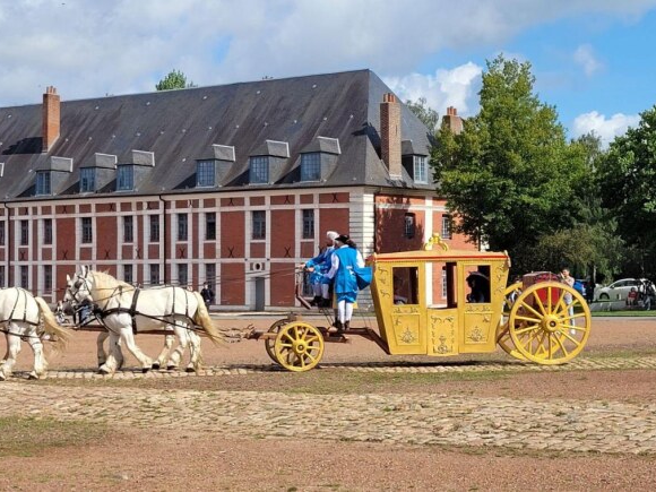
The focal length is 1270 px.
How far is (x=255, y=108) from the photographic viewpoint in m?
60.4

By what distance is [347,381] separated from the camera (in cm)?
1821

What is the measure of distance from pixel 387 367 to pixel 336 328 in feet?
4.29

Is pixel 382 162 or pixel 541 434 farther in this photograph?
pixel 382 162

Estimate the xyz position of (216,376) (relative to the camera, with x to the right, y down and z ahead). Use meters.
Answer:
(-1.72, 2.01, 19.63)

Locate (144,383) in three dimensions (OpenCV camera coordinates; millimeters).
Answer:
(-2652, 1991, 18331)

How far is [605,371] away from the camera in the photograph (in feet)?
63.1

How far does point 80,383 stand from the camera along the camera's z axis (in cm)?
1841

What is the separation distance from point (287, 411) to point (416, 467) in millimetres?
3943

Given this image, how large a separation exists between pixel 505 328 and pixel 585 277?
50725 mm

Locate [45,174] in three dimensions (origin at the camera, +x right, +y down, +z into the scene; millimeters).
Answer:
(-13974, -3529, 62824)

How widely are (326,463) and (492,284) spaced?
10.2 m

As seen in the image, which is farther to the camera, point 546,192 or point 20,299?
point 546,192

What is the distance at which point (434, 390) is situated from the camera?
16.5 m

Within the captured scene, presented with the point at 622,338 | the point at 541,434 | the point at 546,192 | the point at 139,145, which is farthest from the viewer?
the point at 139,145

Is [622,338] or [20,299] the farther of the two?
[622,338]

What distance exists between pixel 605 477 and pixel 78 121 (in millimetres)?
59044

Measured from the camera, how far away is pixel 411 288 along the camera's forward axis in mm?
20464

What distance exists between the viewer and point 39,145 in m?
66.1

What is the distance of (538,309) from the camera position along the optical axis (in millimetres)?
21096

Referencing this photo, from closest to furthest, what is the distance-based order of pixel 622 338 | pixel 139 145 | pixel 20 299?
pixel 20 299 → pixel 622 338 → pixel 139 145

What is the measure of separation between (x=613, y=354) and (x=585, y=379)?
612 cm

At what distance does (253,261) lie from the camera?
5639cm
